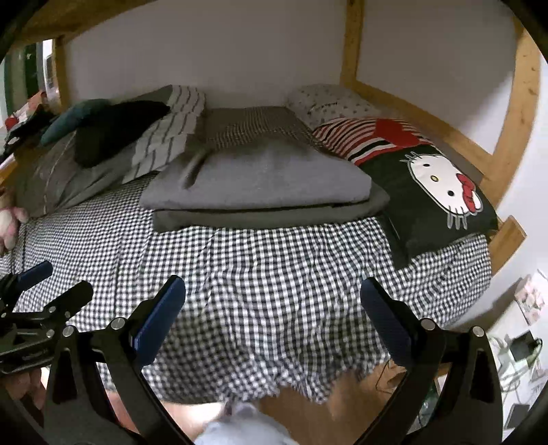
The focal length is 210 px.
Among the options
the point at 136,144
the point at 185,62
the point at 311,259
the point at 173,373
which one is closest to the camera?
the point at 173,373

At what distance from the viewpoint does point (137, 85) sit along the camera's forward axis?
0.88m

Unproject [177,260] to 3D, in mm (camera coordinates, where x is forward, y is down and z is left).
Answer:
(389, 77, 193)

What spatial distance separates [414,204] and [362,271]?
204 millimetres

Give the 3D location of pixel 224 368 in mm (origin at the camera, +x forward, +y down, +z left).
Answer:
(282, 241, 81)

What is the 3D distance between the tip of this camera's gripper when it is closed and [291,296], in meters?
0.23

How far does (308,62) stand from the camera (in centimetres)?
103.1

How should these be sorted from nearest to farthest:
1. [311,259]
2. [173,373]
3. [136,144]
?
[173,373], [311,259], [136,144]

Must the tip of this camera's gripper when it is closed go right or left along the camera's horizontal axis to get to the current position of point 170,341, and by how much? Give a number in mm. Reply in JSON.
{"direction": "left", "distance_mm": 176}

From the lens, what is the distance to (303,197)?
418mm

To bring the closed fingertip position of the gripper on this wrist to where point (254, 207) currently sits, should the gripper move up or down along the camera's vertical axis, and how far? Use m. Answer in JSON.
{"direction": "up", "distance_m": 0.065}

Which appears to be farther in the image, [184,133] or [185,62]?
[185,62]

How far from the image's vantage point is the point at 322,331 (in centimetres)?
32.1

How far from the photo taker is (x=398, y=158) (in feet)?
1.72

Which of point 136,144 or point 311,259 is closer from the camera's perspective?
point 311,259

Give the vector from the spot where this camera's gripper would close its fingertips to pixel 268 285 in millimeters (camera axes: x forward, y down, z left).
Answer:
(229, 73, 12)

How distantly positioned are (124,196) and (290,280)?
1.822 ft

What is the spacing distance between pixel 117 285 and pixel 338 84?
153.8 centimetres

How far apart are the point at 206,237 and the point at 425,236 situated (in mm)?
464

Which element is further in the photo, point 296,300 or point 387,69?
point 387,69

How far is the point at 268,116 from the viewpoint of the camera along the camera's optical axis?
98.9cm

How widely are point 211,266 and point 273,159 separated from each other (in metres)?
0.27

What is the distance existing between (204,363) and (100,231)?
1.440 feet

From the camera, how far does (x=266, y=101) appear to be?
3.850ft

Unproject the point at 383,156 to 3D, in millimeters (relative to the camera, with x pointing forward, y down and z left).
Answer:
(553, -196, -327)

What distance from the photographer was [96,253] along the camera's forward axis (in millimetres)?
383

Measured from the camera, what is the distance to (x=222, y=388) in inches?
10.61
